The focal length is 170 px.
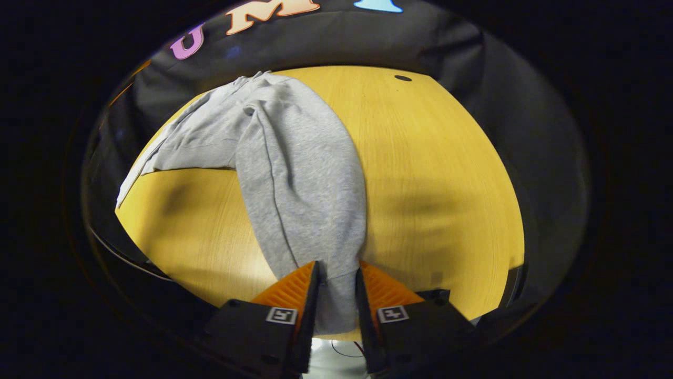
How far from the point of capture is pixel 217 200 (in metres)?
0.189

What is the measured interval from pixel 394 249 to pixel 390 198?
0.064 metres

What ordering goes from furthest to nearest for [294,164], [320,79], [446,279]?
[320,79]
[294,164]
[446,279]

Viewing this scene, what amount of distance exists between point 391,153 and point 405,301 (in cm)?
19.5

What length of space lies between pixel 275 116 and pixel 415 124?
0.233 metres

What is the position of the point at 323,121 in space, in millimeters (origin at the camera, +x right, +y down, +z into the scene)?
(-21, -123, 233)

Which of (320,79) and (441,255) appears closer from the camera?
(441,255)

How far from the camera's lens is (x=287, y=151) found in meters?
0.205

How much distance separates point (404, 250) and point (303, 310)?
0.388 feet

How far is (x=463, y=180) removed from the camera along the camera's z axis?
0.189m

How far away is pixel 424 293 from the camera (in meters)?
0.121

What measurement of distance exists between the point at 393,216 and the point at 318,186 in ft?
0.286

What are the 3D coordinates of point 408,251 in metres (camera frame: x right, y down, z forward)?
(0.072, 0.066, 0.151)

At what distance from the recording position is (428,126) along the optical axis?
247 millimetres

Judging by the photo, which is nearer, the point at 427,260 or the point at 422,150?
the point at 427,260

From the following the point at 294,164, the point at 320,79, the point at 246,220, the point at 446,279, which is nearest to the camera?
the point at 446,279

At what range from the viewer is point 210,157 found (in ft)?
0.733

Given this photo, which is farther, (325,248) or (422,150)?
(422,150)

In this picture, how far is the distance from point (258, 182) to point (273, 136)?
73 millimetres

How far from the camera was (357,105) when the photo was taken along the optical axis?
27.8cm

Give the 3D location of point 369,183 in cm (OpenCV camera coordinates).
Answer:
(3.8, -1.4, 19.2)

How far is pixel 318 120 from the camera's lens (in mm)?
237

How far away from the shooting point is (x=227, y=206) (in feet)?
0.606
